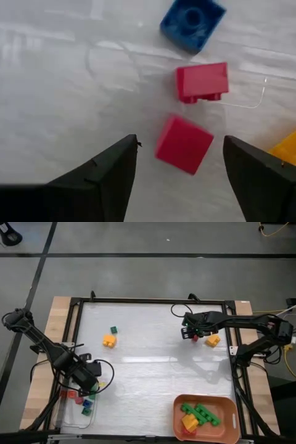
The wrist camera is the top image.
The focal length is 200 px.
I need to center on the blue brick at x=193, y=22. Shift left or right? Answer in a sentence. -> In the photo, the blue brick at x=193, y=22 is found to the right of the gripper.
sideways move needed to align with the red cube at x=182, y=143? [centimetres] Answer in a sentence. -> Measured left/right from the fingertips, the red cube at x=182, y=143 sits 0.3 cm right.
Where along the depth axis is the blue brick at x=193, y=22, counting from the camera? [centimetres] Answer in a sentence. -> The distance between the lens and the blue brick at x=193, y=22 is 13.6 cm.
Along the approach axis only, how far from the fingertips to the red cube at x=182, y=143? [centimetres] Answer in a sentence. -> Moving straight along its axis, the tool tip reaches the level of the red cube at x=182, y=143 after 2.1 cm.
